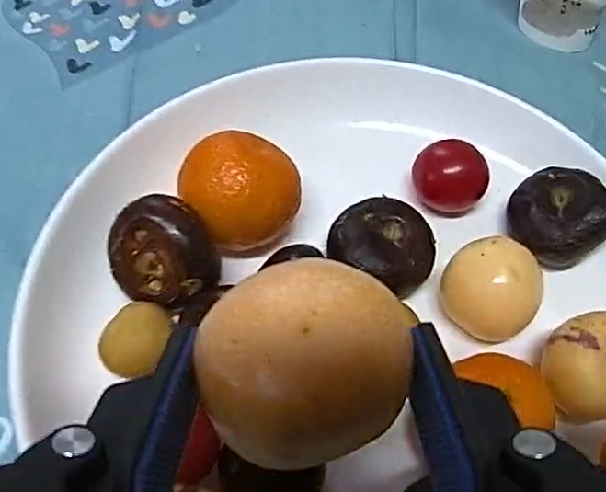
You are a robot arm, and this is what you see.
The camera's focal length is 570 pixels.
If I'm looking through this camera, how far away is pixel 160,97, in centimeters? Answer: 28.0 centimeters
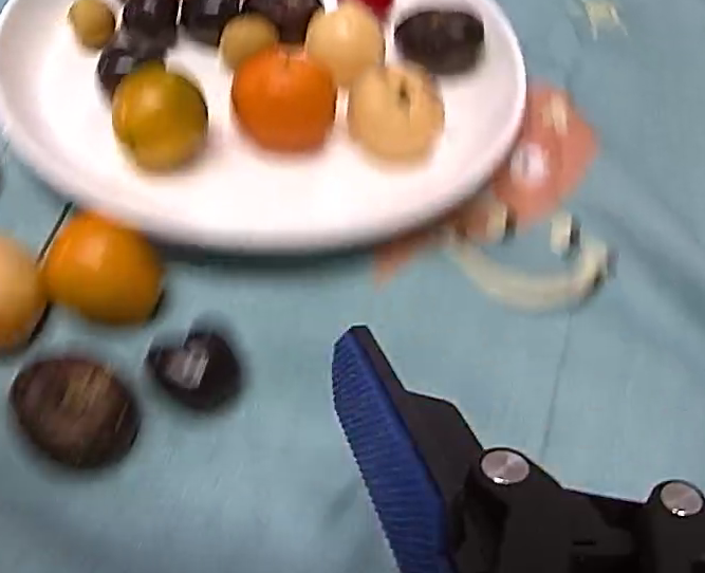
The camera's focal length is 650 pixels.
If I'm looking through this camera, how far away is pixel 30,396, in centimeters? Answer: 18.4 centimeters
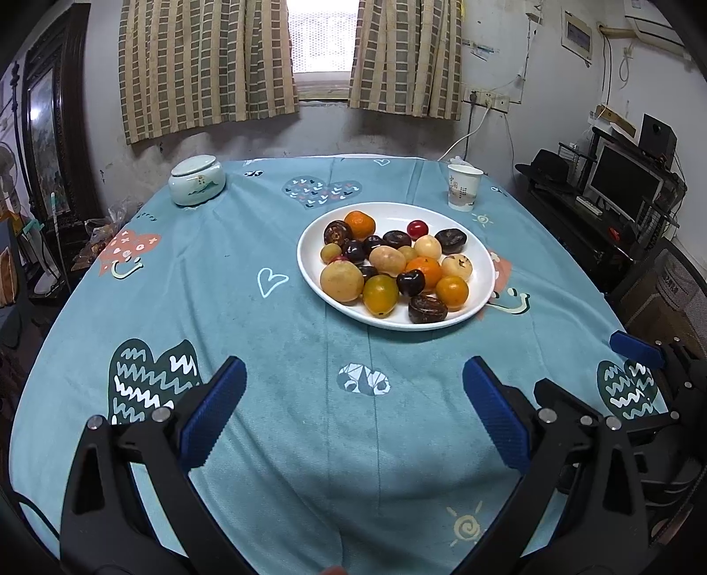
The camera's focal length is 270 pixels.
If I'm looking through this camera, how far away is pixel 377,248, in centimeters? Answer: 32.5 centimeters
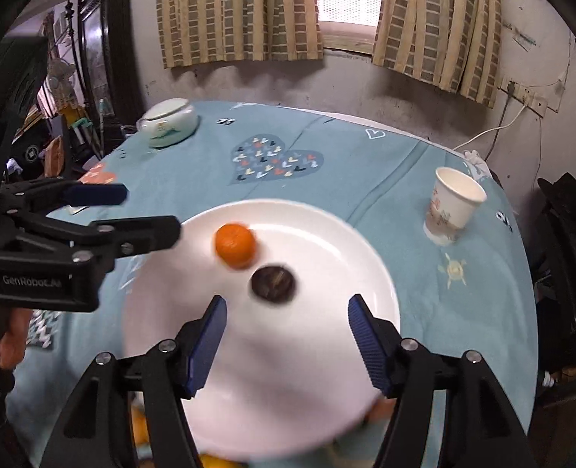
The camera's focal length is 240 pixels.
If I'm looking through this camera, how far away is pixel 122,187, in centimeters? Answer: 15.9 centimeters
